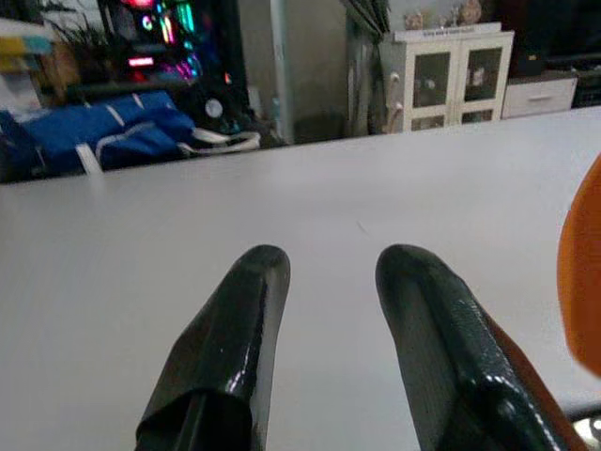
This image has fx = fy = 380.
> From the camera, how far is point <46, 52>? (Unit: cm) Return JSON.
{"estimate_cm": 100.6}
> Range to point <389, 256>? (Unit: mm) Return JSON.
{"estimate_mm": 95}
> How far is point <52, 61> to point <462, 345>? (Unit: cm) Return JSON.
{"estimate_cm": 139.7}
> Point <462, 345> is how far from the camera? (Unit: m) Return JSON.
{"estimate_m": 0.063}
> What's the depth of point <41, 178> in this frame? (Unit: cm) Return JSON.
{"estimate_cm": 82.8}
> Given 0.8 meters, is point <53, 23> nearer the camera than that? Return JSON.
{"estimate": false}
